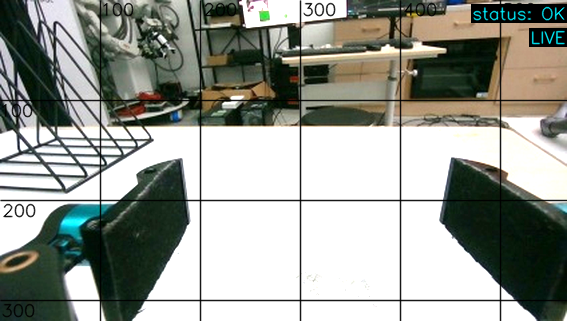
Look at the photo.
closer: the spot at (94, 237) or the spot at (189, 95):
The spot at (94, 237)
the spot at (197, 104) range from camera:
3.3 m
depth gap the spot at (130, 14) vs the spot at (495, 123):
0.6 m
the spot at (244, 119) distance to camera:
1.9 m
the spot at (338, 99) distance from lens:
2.0 m
